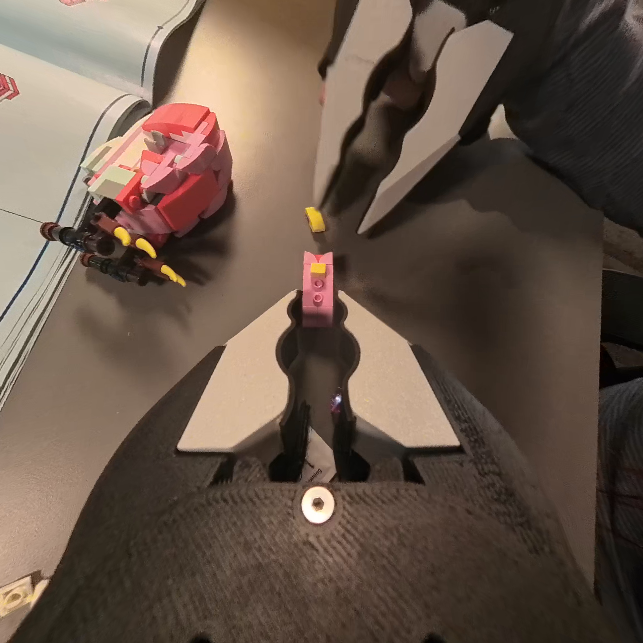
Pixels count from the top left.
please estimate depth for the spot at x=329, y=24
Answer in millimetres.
approximately 221 millimetres

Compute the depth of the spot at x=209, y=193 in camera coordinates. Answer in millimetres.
approximately 139 millimetres

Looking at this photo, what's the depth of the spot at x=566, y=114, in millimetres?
approximately 208 millimetres

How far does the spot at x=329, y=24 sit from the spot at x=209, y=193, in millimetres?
approximately 205 millimetres

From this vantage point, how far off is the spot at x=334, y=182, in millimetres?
approximately 151 millimetres

